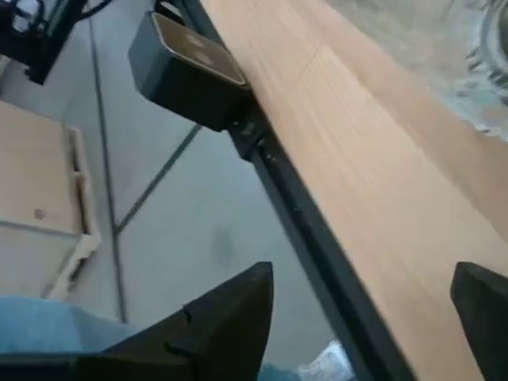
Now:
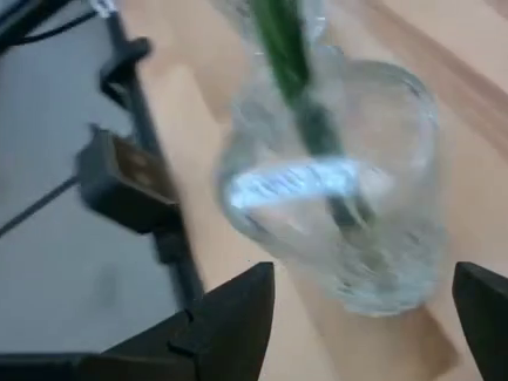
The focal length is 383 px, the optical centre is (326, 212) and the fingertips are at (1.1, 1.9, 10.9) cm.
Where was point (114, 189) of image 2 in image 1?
[167, 66]
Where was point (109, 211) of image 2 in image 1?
[171, 105]
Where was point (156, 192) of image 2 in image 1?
[219, 72]
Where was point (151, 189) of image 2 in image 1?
[214, 69]
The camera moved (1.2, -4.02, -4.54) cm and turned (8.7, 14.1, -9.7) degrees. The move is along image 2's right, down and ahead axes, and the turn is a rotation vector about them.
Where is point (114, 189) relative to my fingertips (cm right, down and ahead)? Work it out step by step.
Match in image 1: (167, 66)
Lens distortion: small
With the camera's turn undone = (167, 66) rotated by (-8.7, -14.1, 9.7) degrees = (81, 80)
Disparity in y = 80 - 189 = -109 px
Pixels from centre = 80 - 212 = -132 px
Depth = (focal length * move down - pixels from centre * move ahead) / disparity = (383 * (-4.02) - (-132) * (-4.54)) / (-109) = (-1539.66 - 599.28) / (-109) = -2138.94 / (-109) = 19.6 cm
Right of the camera ≈ -11.0 cm
Down from the camera ≈ -1.2 cm
From the fingertips = (right, down, depth) - fingertips = (-11.0, -1.2, 19.6) - (1.1, 1.9, 10.9) = (-12.1, -3.1, 8.7) cm
Between the fingers? no
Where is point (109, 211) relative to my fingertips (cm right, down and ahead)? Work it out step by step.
Match in image 1: (171, 105)
Lens distortion: small
With the camera's turn undone = (171, 105) rotated by (-8.7, -14.1, 9.7) degrees = (74, 120)
Disparity in y = 120 - 211 = -91 px
Pixels from centre = 120 - 212 = -92 px
Depth = (focal length * move down - pixels from centre * move ahead) / disparity = (383 * (-4.02) - (-92) * (-4.54)) / (-91) = (-1539.66 - 417.68) / (-91) = -1957.34 / (-91) = 21.5 cm
Right of the camera = (x - centre x) * depth / focal length = (109 - 326) * 21.5 / 383 = -12.2 cm
Down from the camera = (y - centre y) * depth / focal length = (211 - 212) * 21.5 / 383 = -0.1 cm
From the fingertips = (right, down, depth) - fingertips = (-12.2, -0.1, 21.5) - (1.1, 1.9, 10.9) = (-13.3, -2.0, 10.6) cm
Between the fingers? no
